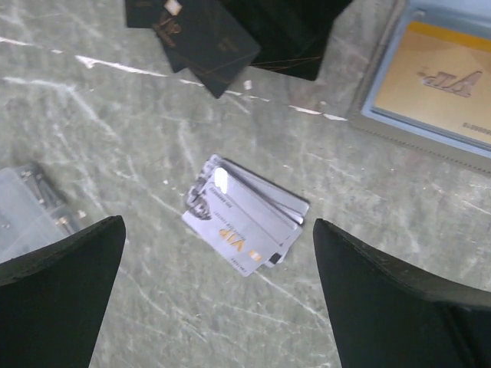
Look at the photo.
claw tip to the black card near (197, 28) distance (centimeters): 17.5
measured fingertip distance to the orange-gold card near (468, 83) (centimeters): 17.7
